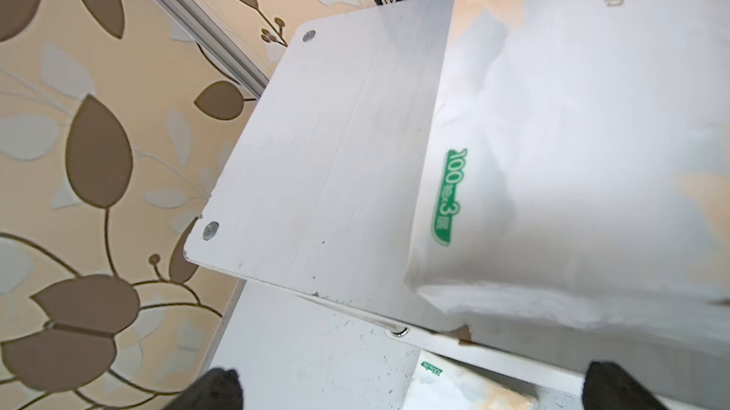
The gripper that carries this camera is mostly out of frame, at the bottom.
Question: Move the end effector until it points at the white tissue pack at <607, 211> — how far in each direction, sideways and vertical?
Answer: 0.050m right and 0.042m up.

